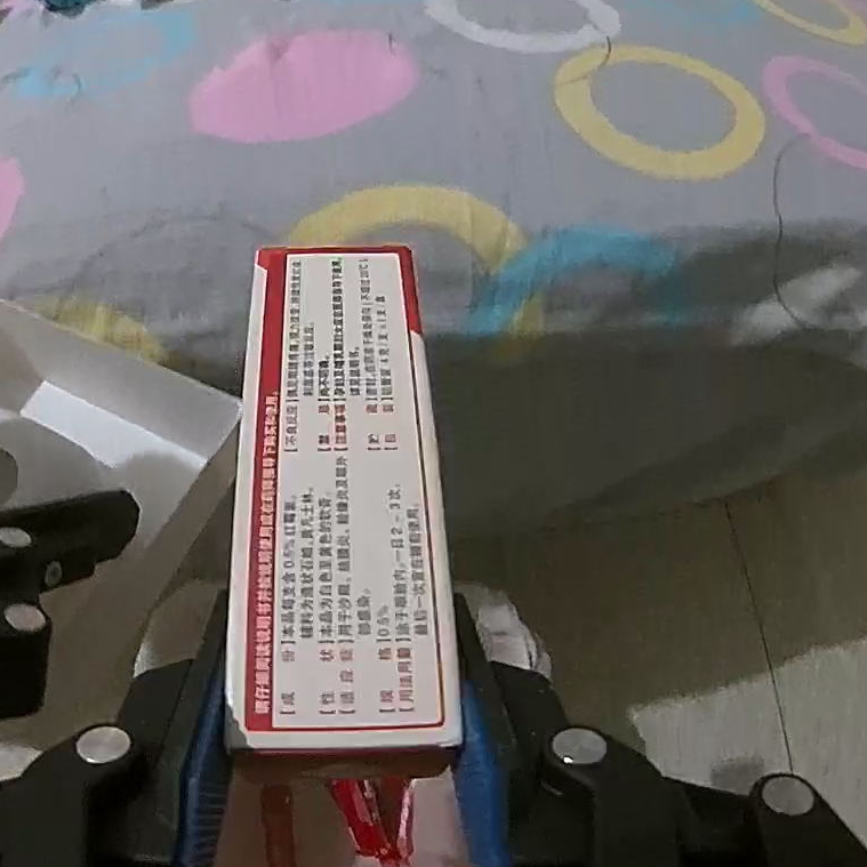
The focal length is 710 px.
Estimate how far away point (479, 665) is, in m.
0.10
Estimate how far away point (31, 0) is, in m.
0.39
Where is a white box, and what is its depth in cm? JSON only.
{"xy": [342, 661], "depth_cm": 9.3}
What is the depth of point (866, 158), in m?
0.24
